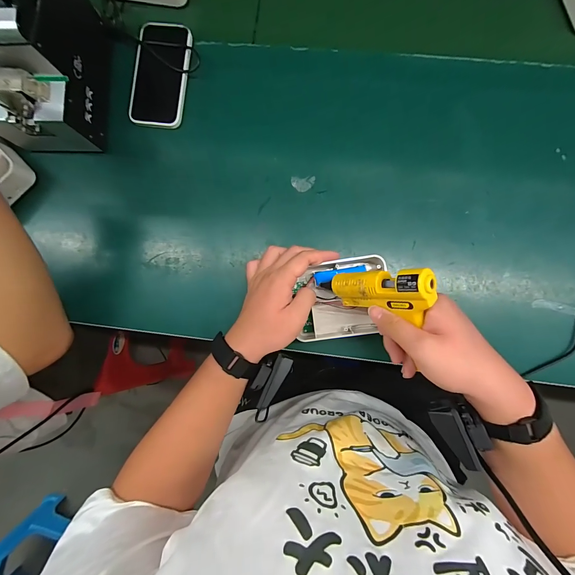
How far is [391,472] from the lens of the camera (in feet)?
1.062

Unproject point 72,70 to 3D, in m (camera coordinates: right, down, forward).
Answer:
(-0.271, -0.275, 0.375)

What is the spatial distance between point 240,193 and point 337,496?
40.5 cm

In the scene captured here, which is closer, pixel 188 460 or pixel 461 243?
pixel 188 460

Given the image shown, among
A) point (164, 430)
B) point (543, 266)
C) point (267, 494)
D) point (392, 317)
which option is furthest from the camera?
point (543, 266)

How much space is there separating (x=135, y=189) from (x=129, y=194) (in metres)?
0.014

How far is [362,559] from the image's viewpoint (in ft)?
0.700

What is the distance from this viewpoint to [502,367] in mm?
283

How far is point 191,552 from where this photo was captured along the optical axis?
21.8cm

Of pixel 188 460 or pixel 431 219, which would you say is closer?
pixel 188 460

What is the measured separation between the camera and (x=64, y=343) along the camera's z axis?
0.395m

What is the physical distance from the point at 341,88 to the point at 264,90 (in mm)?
116

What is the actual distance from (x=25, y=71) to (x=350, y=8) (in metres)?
0.689

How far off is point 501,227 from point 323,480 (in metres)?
0.395

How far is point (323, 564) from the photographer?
8.05 inches

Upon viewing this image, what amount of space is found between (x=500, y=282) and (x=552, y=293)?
7.2 cm

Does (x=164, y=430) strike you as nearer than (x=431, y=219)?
Yes

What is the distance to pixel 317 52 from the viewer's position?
0.436 m

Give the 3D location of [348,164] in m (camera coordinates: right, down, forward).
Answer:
(0.093, -0.188, 0.452)

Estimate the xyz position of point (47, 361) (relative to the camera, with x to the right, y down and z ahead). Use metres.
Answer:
(-0.307, 0.095, 0.380)

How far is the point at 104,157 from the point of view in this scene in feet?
1.517

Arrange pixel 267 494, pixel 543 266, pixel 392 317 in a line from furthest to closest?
1. pixel 543 266
2. pixel 392 317
3. pixel 267 494

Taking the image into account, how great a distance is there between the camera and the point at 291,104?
0.459 metres
